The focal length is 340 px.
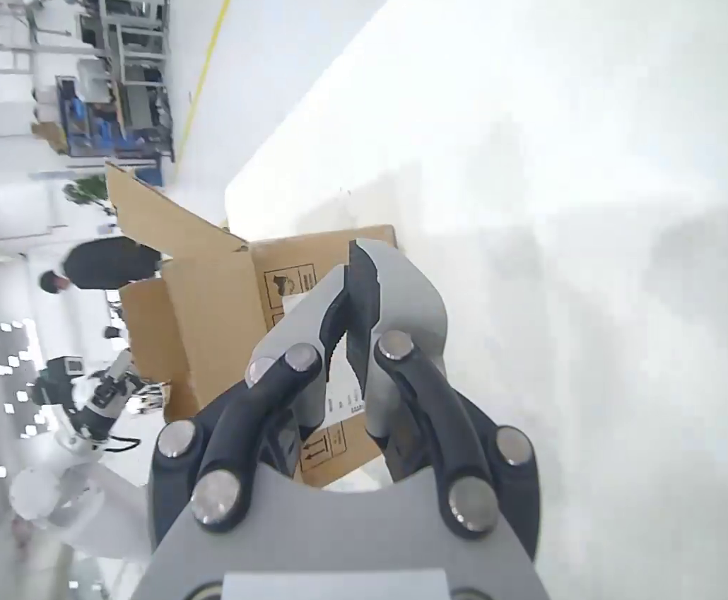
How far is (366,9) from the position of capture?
1110mm

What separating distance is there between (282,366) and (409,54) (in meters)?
0.310

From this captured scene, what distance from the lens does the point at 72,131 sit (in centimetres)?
466.0

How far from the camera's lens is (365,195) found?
15.16 inches

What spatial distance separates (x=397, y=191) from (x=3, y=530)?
843.8 cm

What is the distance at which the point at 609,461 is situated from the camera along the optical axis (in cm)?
23.3

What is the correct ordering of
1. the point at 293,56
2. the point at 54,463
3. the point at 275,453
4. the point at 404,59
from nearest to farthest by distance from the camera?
the point at 275,453, the point at 404,59, the point at 54,463, the point at 293,56

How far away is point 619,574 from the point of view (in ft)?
0.797

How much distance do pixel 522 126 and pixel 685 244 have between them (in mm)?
120

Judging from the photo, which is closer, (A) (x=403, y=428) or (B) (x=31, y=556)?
(A) (x=403, y=428)

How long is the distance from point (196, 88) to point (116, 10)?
1.881m

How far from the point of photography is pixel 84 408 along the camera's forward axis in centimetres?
52.1

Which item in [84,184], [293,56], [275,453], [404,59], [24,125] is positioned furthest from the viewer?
[84,184]

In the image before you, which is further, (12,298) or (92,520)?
(12,298)

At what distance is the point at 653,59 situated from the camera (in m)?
0.154

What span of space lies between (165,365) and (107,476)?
0.721 ft

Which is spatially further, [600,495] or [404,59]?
[404,59]

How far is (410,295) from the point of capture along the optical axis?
10.0 cm

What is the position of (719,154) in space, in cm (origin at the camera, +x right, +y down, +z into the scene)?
(17.0, -6.8, 14.6)

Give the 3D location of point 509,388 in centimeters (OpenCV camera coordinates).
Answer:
(12.0, 7.3, 29.0)

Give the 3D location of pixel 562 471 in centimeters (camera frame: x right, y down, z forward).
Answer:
(15.1, 13.1, 26.6)

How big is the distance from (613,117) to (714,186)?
6.3cm

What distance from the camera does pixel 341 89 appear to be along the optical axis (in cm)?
37.1
